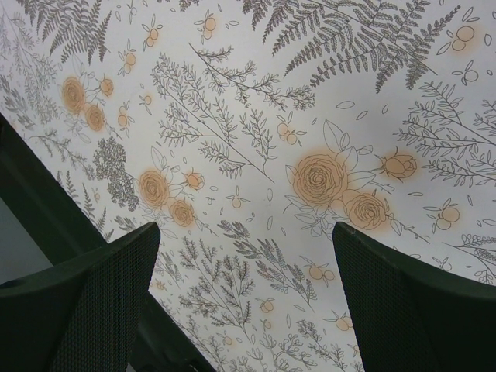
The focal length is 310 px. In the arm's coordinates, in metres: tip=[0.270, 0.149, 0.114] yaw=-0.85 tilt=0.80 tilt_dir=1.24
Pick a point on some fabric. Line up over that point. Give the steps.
Fabric: at (249, 124)
Where the gripper would land: (306, 190)
Gap right in the picture ≈ -0.049 m
Gap up in the picture ≈ 0.051 m
Picture right, in the arm's axes = (cos(yaw), sin(yaw)) = (cos(-0.85), sin(-0.85)) = (0.660, -0.751)
Picture up, in the arm's axes = (-sin(yaw), cos(yaw)) = (0.751, 0.660)
Move = gap right × picture right + gap up × picture up = -0.049 × (0.660, -0.751) + 0.051 × (0.751, 0.660) = (0.006, 0.070) m
Target = tip + move = (0.270, 0.149) + (0.006, 0.070) = (0.276, 0.219) m
Distance to move = √(0.006² + 0.070²) = 0.070 m
Lined up before moving (within 0.02 m)? 0.070 ≥ 0.02, so no
